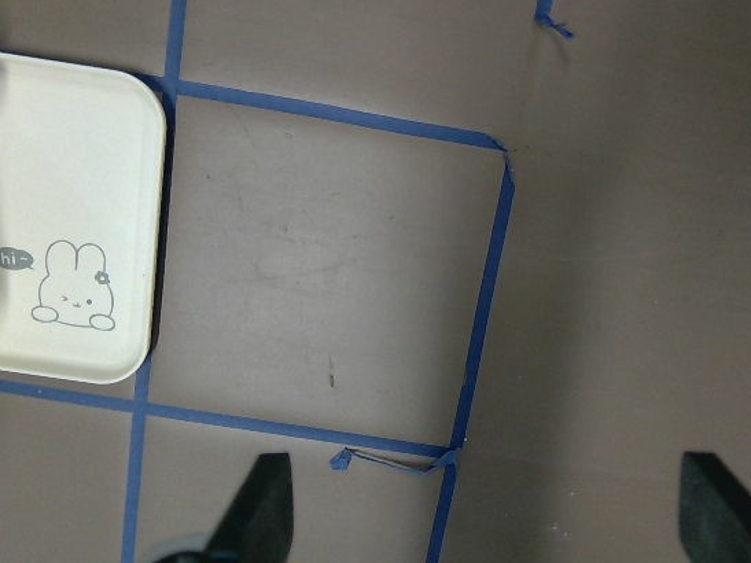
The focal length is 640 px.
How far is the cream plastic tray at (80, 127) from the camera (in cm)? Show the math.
Real size ≈ 22.7 cm
Opposite edges: (83, 66), (83, 381)
Size in the image = 381 - 66 = 315 px
Depth = focal length × real size / size in the image = 640 × 22.7 / 315 = 46.1 cm
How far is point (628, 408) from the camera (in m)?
0.49
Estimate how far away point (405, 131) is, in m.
0.44
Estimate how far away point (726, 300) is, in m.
0.47
